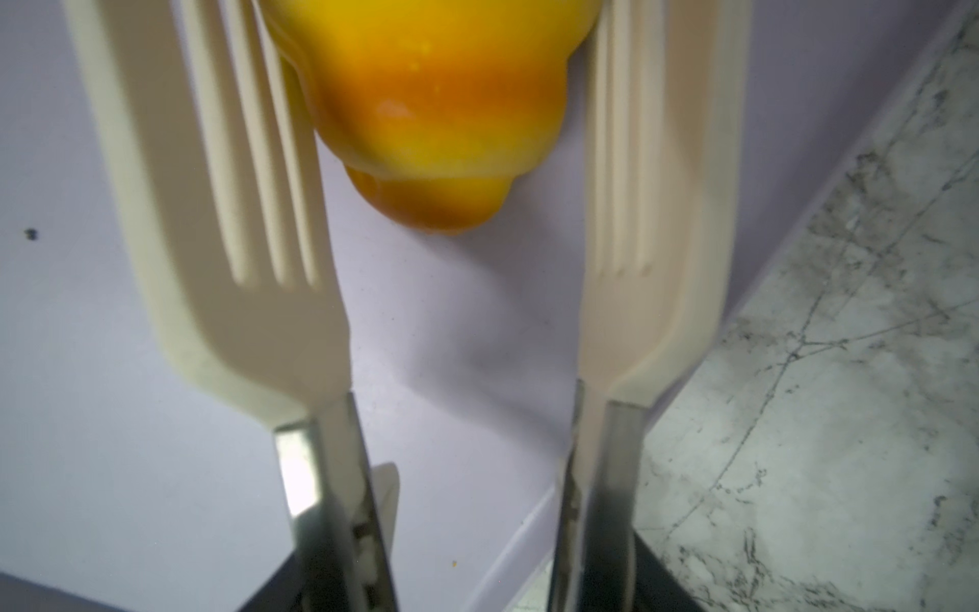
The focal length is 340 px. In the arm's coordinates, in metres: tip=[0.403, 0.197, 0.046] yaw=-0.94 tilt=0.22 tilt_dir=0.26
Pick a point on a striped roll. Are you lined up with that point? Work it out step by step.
Striped roll: at (439, 105)
Spot straight below the gripper: (472, 425)
Gap right in the picture ≈ -0.008 m
Gap up in the picture ≈ 0.088 m
Picture right, in the arm's axes = (cos(yaw), sin(yaw)) = (cos(-0.94), sin(-0.94)) = (0.590, -0.808)
Picture up, in the arm's axes = (-sin(yaw), cos(yaw)) = (0.808, 0.590)
Move = gap right · picture right + gap up · picture up = -0.008 · (0.590, -0.808) + 0.088 · (0.808, 0.590) = (0.066, 0.058) m
Goal = tip + move = (0.403, 0.197) + (0.066, 0.058) = (0.469, 0.255) m
Distance to move = √(0.066² + 0.058²) = 0.088 m
Lined up (within 0.02 m)? 0.088 ≥ 0.02, so no
